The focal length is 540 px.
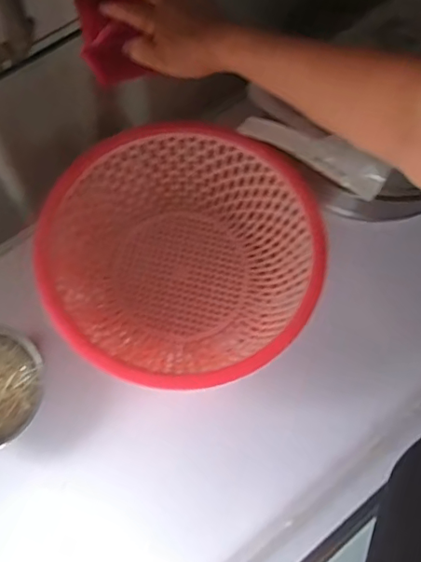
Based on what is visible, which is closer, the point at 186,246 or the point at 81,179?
the point at 81,179

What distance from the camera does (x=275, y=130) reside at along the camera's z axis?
648 millimetres

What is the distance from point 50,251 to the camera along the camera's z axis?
26.09 inches

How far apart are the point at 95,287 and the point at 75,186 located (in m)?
0.139

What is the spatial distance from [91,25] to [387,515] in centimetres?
51.1

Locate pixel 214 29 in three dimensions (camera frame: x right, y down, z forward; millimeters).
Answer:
(4, -234, 498)

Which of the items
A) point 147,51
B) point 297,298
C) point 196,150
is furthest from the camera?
point 196,150

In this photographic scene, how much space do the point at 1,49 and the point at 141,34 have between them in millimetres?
188

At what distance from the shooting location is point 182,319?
73.2cm

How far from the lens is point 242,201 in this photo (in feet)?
2.507

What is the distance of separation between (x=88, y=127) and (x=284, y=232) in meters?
0.407

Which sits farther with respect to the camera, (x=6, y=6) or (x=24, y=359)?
(x=24, y=359)

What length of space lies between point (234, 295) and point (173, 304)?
0.084 meters

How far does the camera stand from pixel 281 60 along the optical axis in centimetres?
44.8

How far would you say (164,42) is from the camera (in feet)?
1.646

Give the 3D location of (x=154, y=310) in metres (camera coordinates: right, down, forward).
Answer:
(-0.077, 0.040, 0.732)

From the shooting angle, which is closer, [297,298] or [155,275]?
[297,298]

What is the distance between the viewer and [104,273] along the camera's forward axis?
736 mm

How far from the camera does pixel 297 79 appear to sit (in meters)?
0.445

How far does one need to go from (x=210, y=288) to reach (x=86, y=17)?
14.79 inches

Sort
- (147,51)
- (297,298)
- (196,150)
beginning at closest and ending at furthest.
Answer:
(147,51)
(297,298)
(196,150)

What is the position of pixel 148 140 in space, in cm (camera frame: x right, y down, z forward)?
(-8.2, -18.6, 70.6)

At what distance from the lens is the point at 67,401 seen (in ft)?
2.313
